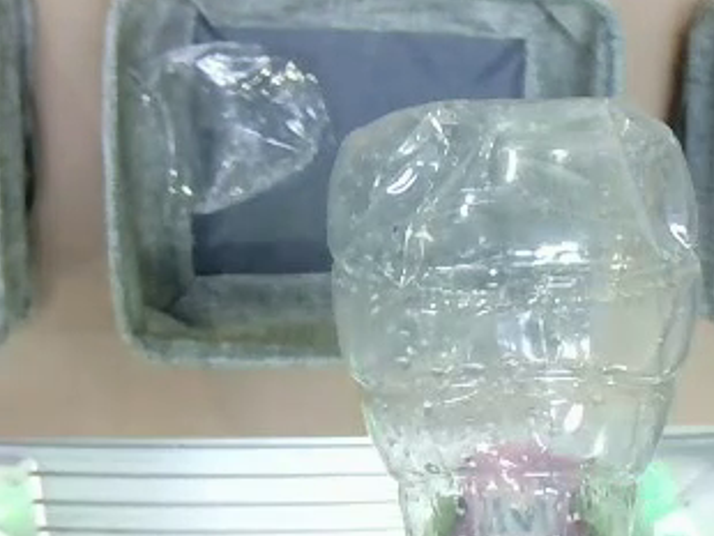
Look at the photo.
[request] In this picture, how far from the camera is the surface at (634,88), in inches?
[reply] 20.9 inches.
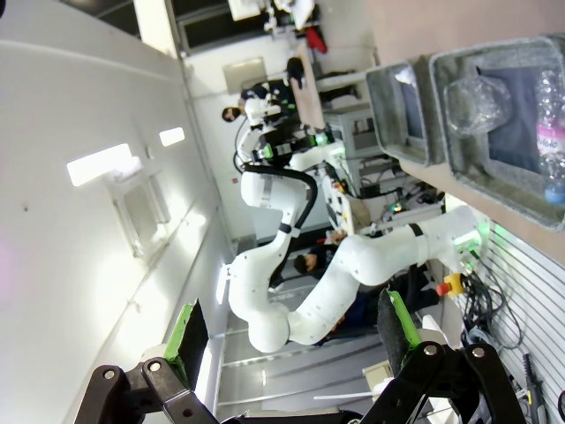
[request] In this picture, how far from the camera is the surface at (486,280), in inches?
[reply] 30.7 inches.
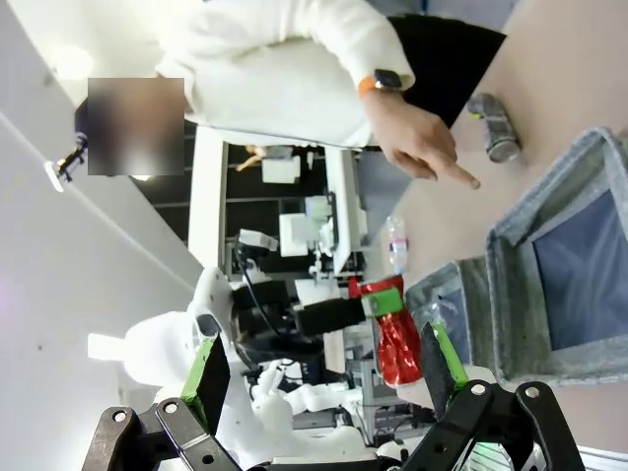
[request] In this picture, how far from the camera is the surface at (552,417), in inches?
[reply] 3.0 inches.
